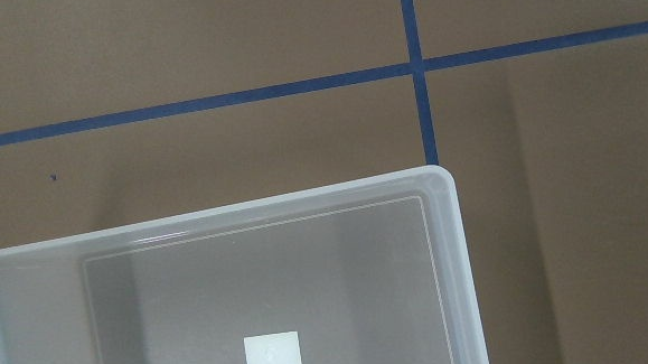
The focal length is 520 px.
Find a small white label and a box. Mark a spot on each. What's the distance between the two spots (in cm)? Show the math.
Small white label: at (274, 353), depth ≈ 42.6 cm
Box: at (299, 328), depth ≈ 42.6 cm
Gap across the image ≈ 2.9 cm
Depth gap = 42.6 - 42.6 = 0.0 cm
Total distance = √(gap across the image² + depth gap²) = √(2.9² + 0.0²) = 2.9 cm
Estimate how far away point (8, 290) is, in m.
0.440
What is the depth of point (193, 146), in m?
0.433
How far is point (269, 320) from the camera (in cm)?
42.7
